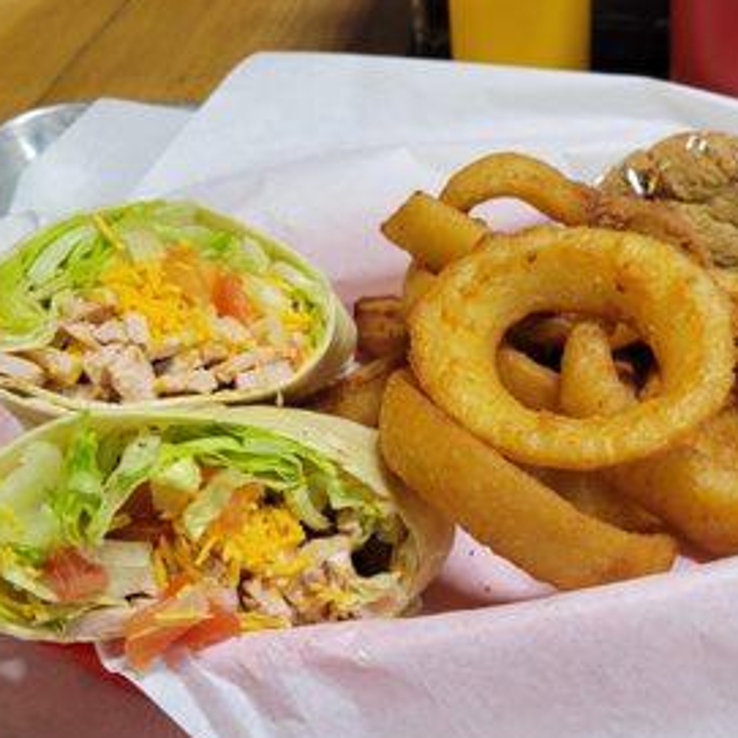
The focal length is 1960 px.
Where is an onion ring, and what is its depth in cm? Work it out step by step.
Location: (581, 290)
Edges: (409, 333), (733, 349)
Span in pixels = √((733 - 409)² + (349 - 333)²) = 324 px
Physical span ≈ 7.6 cm
Distance = focal length × physical span / span in pixels = 1960 × 7.6 / 324 = 46.0 cm
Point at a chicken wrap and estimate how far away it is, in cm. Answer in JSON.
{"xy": [183, 532], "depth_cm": 42.8}
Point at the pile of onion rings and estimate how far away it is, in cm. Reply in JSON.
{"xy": [608, 382], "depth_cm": 45.4}
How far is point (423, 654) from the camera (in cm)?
41.1
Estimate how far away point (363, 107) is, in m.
0.61
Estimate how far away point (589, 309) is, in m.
0.48
